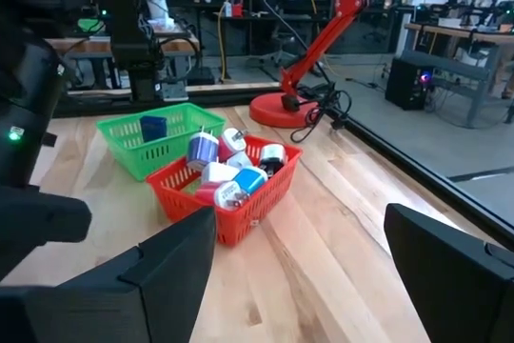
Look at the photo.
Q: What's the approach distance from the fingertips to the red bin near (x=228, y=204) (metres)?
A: 0.161 m forward.
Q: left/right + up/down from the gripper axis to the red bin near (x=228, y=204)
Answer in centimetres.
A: The in-plane displacement from the gripper axis to the red bin near (x=228, y=204) amounts to 5.9 cm left and 7.4 cm down.
